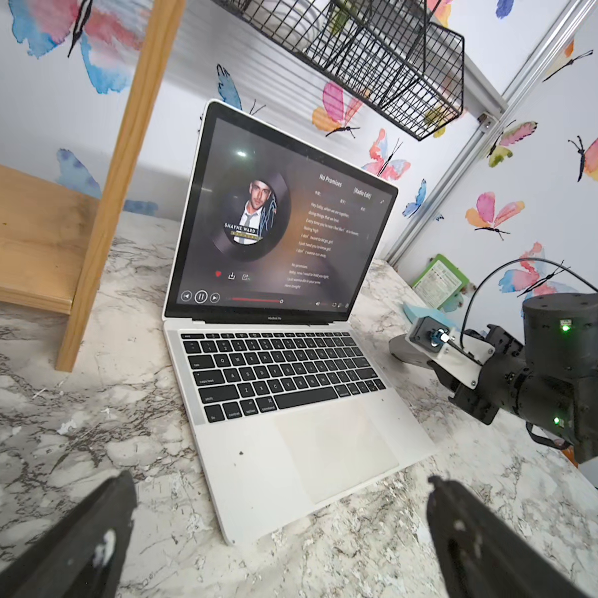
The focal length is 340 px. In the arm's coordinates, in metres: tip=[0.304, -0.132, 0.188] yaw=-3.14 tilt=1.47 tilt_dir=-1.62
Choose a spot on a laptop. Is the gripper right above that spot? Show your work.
Laptop: at (304, 424)
Spot straight below the gripper: below the image
Error right in the image ≈ 0.110 m
Error up in the image ≈ 0.175 m
Image right, in the arm's axes = (cos(yaw), sin(yaw)) = (cos(-3.14), sin(-3.14)) = (-1.000, -0.002)
Image up, in the arm's axes = (-sin(yaw), cos(yaw)) = (0.002, -1.000)
Move = error right × image right + error up × image up = 0.110 × (-1.000, -0.002) + 0.175 × (0.002, -1.000) = (-0.110, -0.175) m
Target = tip + move = (0.304, -0.132) + (-0.110, -0.175) = (0.194, -0.307) m
Length of the move = √((-0.110)² + (-0.175)²) = 0.207 m
Lined up (within 0.02 m)? 0.207 ≥ 0.02, so no
